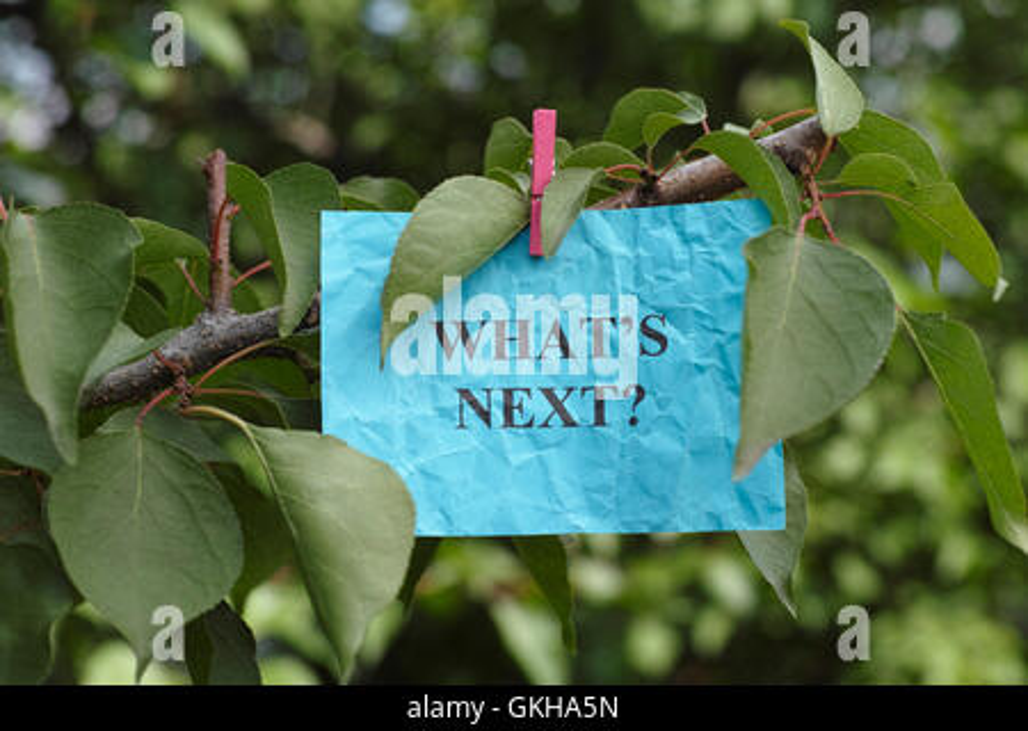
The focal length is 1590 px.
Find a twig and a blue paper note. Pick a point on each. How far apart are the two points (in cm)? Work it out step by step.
Twig: at (261, 325), depth ≈ 39.5 cm
Blue paper note: at (551, 371), depth ≈ 37.8 cm
Gap in the image plane ≈ 7.3 cm
Depth gap = 39.5 − 37.8 = 1.7 cm
Straight-line distance = √(gap in the image plane² + depth gap²) = √(7.3² + 1.7²) = 7.5 cm
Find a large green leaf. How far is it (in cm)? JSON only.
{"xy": [339, 526], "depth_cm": 35.9}
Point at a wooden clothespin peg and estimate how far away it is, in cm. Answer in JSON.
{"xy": [540, 170], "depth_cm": 38.0}
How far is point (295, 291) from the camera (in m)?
0.381
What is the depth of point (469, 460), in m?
0.376
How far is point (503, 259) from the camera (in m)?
0.377
